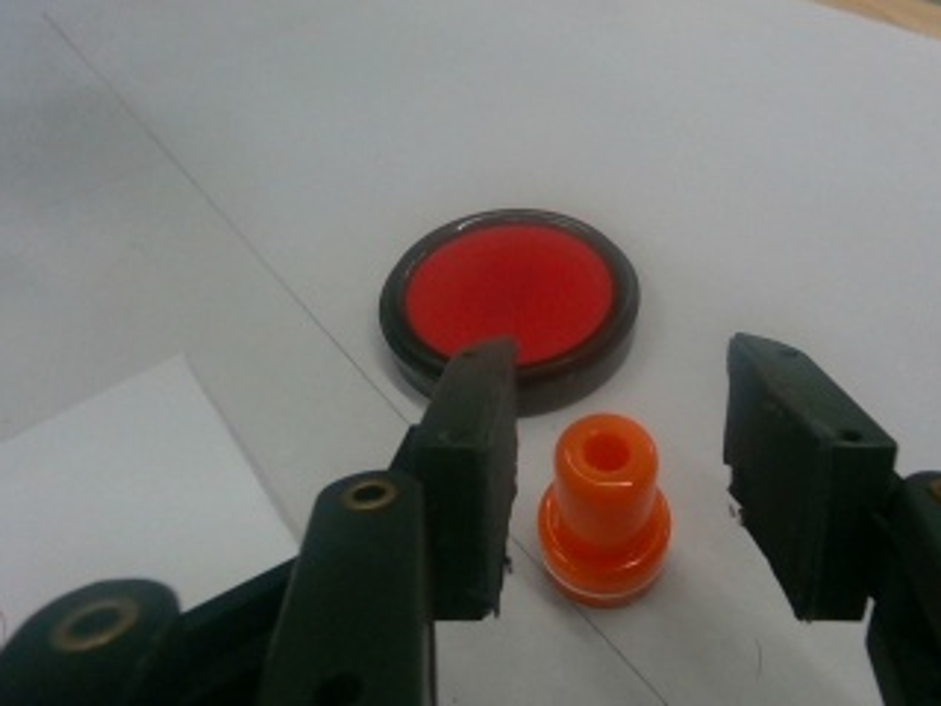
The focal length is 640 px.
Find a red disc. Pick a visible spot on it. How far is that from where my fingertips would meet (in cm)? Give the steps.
Where the fingertips would meet: at (616, 389), depth: about 11.2 cm
Red disc: at (513, 280), depth: about 17.5 cm
Ahead = object depth - fingertip depth = 17.5 - 11.2 = 6.3 cm
Right of the fingertips: about -2.3 cm
Down from the fingertips: about -2.6 cm
Total distance = sqrt(ahead^2 + right^2 + down^2) = sqrt(6.3^2 + (-2.3)^2 + (-2.6)^2) = 7.2 cm
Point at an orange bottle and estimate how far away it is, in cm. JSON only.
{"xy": [604, 516], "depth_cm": 11.0}
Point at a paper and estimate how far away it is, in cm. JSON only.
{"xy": [116, 495], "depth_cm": 14.8}
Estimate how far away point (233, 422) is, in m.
0.161
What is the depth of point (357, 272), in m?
0.198
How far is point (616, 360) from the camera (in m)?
0.163
